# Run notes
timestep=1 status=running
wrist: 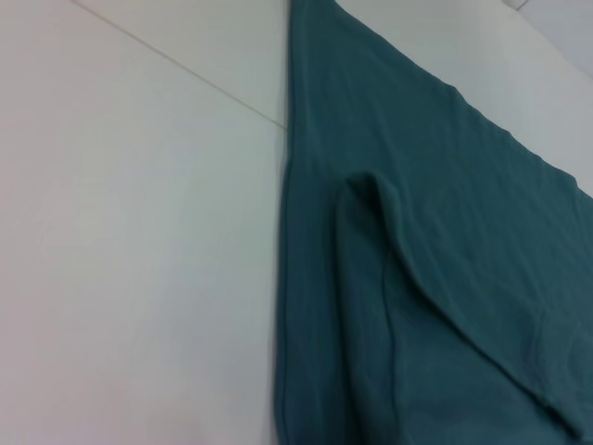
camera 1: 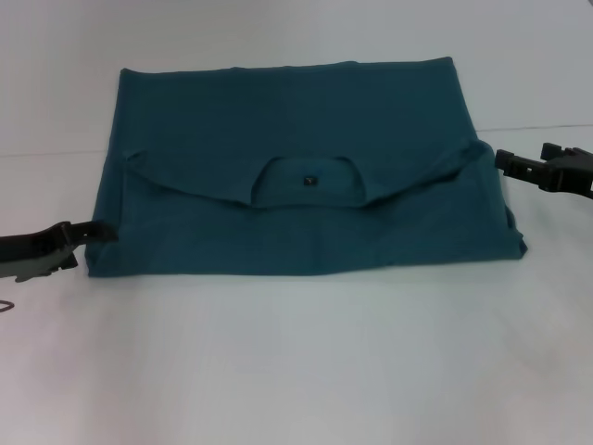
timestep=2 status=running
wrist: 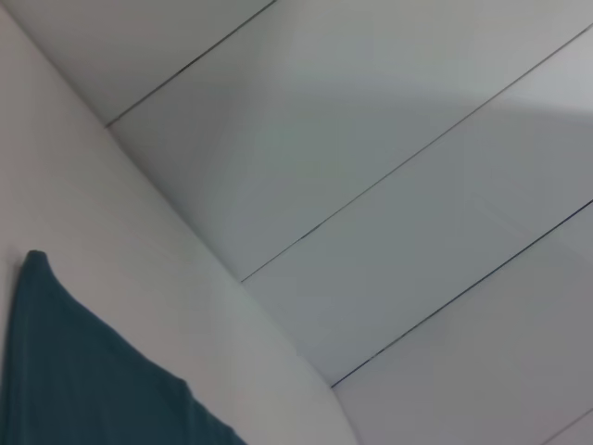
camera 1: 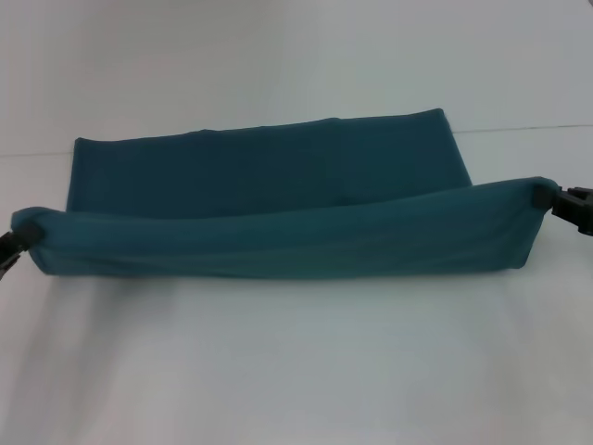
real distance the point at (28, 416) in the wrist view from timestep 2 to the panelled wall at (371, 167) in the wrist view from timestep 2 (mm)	889
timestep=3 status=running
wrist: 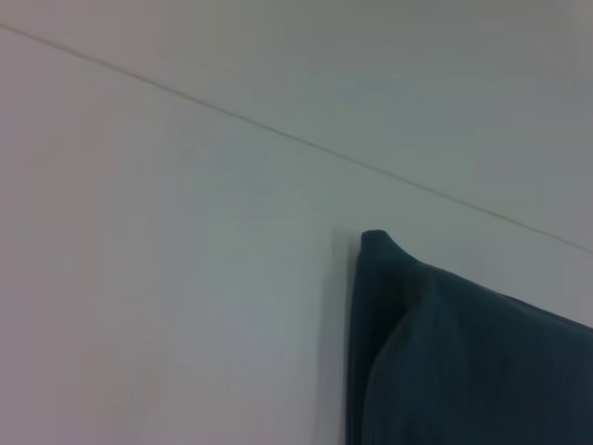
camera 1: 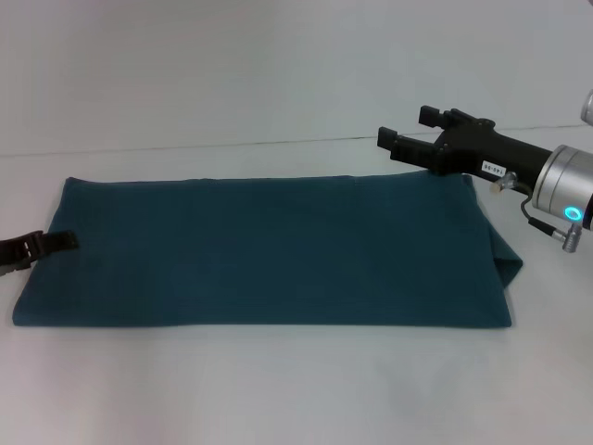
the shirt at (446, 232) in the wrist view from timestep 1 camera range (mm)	389
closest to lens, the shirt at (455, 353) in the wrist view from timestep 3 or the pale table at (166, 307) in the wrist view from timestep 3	pale table
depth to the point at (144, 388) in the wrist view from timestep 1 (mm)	199
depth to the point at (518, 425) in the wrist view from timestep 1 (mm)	303
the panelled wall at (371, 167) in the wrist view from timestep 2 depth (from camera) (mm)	1109
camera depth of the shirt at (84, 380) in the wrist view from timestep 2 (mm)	367
